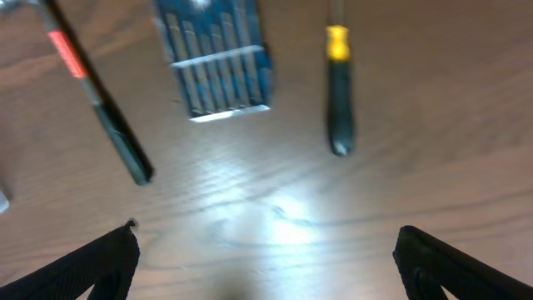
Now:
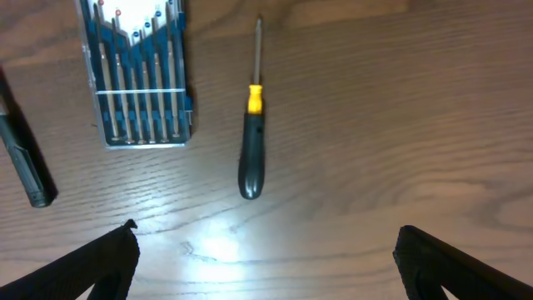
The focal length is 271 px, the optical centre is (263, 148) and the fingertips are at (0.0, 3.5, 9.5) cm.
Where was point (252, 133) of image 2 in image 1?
[338, 83]
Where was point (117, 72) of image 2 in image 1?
[189, 41]
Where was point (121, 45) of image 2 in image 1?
[191, 11]
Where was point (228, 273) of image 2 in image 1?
[319, 234]
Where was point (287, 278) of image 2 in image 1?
[381, 237]
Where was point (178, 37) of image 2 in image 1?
out of view
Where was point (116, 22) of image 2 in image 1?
out of view
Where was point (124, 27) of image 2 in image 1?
out of view
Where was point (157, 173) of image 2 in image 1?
[241, 141]
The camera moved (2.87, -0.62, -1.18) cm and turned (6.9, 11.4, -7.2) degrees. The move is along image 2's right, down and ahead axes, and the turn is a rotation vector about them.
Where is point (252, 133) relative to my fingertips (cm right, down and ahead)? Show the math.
Match in image 1: (338, 83)
Lens distortion: small
Without the rotation = (338, 83) rotated by (-6.9, -11.4, 7.2) degrees = (287, 124)
Disparity in x = 287 - 252 = 35 px
Pixels from centre = 287 - 263 = 24 px
Depth = (focal length * move right - pixels from centre * move ahead) / disparity = (271 * 2.87 - 24 * (-1.18)) / 35 = (777.77 - (-28.32)) / 35 = 806.09 / 35 = 23.0 cm
Right of the camera = (x - centre x) * depth / focal length = (252 - 263) * 23.0 / 271 = -0.9 cm
Down from the camera = (y - centre y) * depth / focal length = (133 - 148) * 23.0 / 271 = -1.3 cm
From the fingertips = (right, down, depth) - fingertips = (-0.9, -1.3, 23.0) - (0.0, 3.5, 9.5) = (-0.9, -4.8, 13.5) cm
Is that point where the fingertips would close? no
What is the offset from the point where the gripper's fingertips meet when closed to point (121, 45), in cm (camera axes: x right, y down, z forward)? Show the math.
Match in image 1: (191, 11)
Lens distortion: small
Without the rotation = (191, 11) rotated by (-6.9, -11.4, 7.2) degrees = (152, 31)
Disparity in x = 152 - 121 = 31 px
Pixels from centre = 152 - 263 = -111 px
Depth = (focal length * move right - pixels from centre * move ahead) / disparity = (271 * 2.87 - (-111) * (-1.18)) / 31 = (777.77 - 130.98) / 31 = 646.79 / 31 = 20.9 cm
Right of the camera ≈ -11.1 cm
Down from the camera ≈ -8.1 cm
From the fingertips = (right, down, depth) - fingertips = (-11.1, -8.1, 20.9) - (0.0, 3.5, 9.5) = (-11.1, -11.6, 11.4) cm
Is that point where the fingertips would close? no
